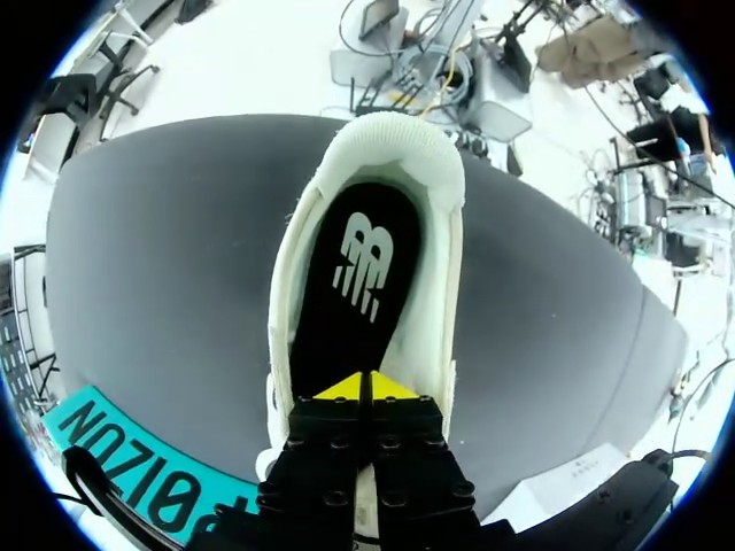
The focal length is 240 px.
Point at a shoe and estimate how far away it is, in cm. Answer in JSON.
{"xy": [365, 280], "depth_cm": 13.4}
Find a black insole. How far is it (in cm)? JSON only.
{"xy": [369, 234], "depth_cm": 12.4}
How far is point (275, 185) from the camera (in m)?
0.17
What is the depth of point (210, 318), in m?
0.17
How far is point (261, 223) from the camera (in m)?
0.17
